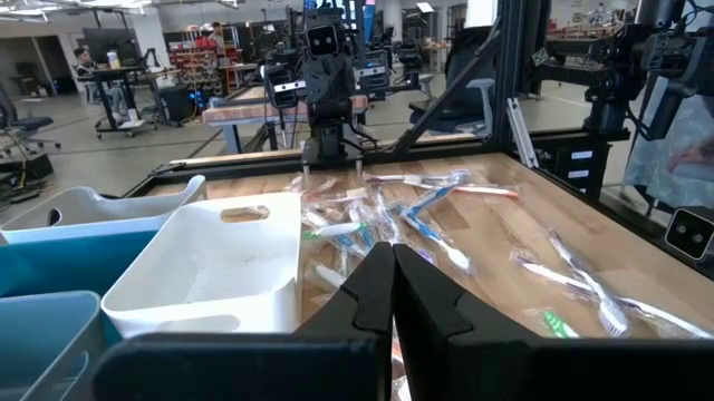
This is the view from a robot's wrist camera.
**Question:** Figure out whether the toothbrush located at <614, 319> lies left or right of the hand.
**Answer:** Right

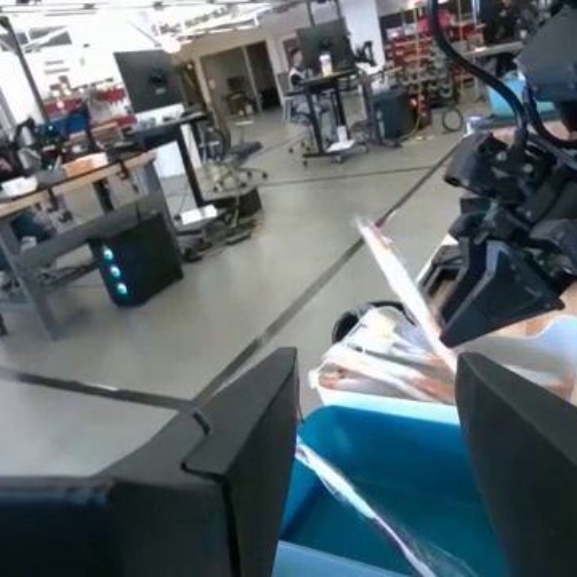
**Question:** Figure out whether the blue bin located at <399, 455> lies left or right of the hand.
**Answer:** Right

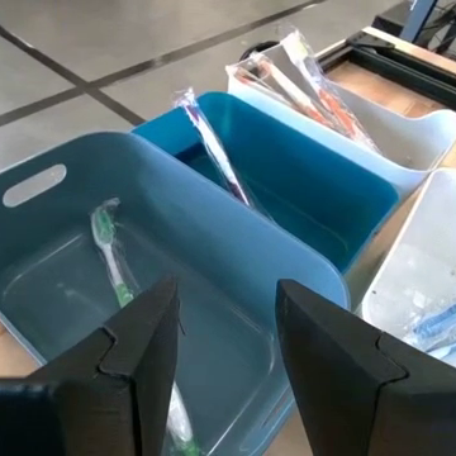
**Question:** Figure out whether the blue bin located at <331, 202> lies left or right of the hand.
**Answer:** Right

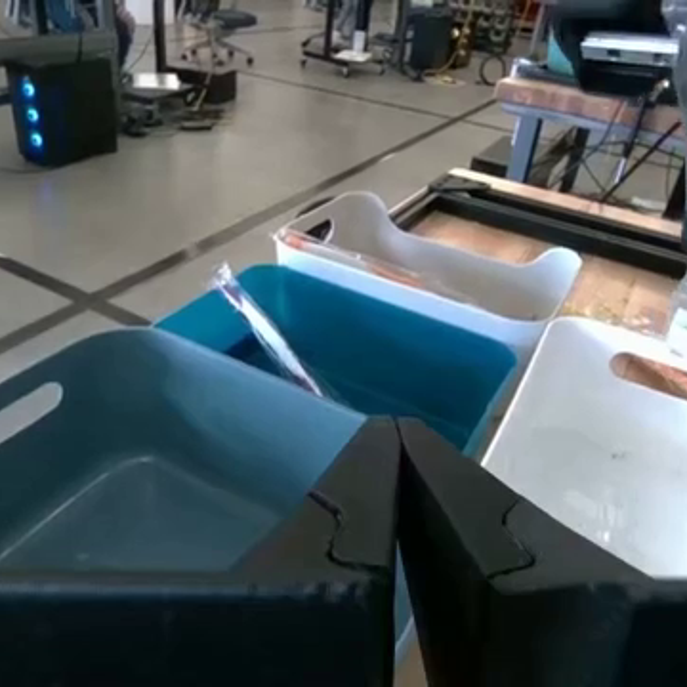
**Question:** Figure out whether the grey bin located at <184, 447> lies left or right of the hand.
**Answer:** Left

